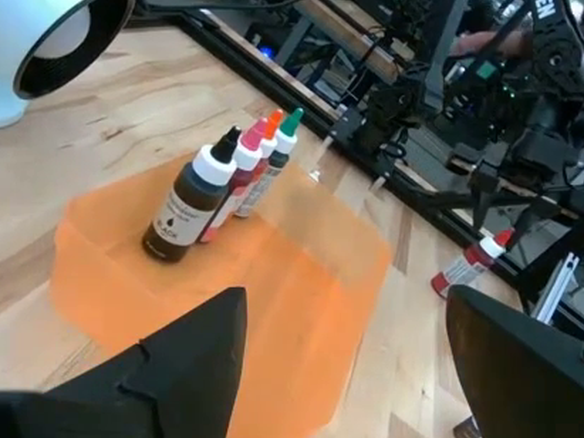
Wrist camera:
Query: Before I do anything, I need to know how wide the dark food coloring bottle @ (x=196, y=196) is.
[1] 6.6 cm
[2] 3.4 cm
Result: [2]
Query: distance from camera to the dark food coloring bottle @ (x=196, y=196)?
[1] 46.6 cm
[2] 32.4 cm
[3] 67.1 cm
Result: [2]
